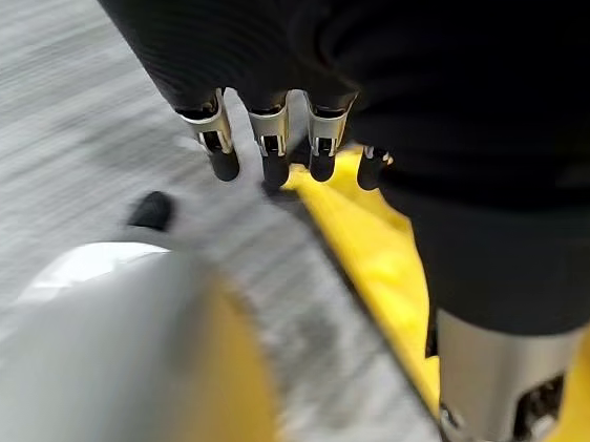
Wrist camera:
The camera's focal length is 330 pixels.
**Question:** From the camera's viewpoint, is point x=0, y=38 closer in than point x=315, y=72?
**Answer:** no

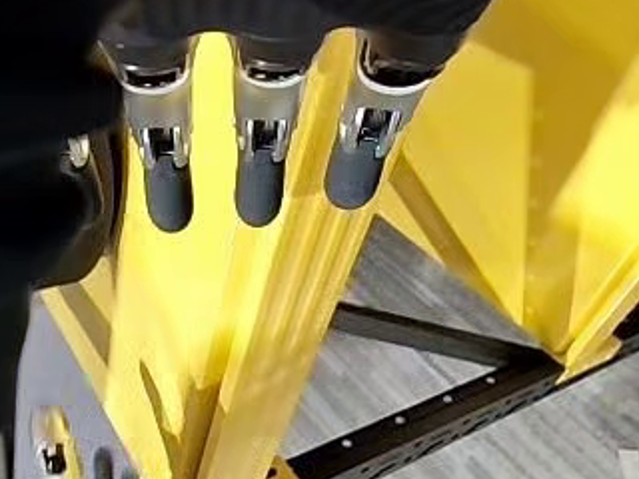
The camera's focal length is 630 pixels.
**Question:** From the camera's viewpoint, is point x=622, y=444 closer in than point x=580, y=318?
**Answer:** no

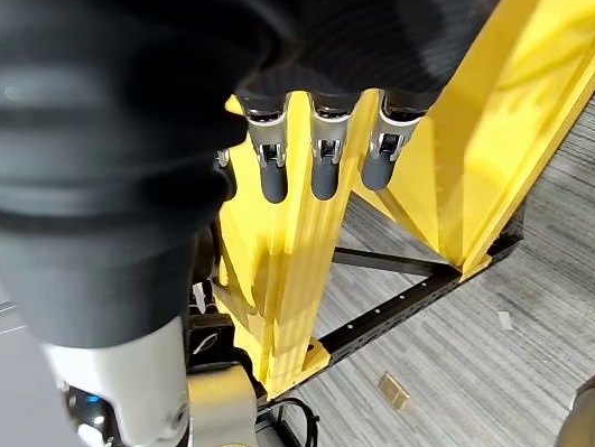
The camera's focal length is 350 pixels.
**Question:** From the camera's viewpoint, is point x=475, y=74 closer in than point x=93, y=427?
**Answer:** no

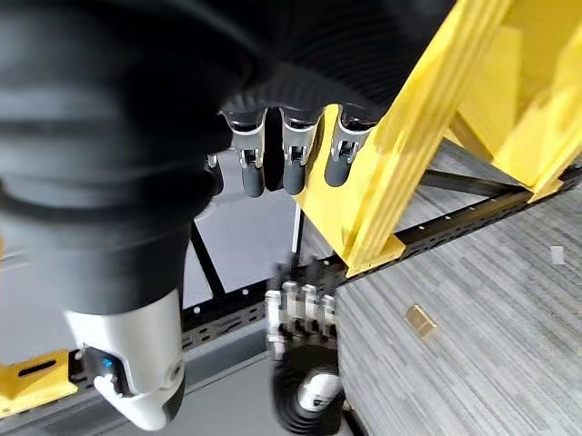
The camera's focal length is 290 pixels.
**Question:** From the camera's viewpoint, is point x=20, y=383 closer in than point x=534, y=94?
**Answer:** yes

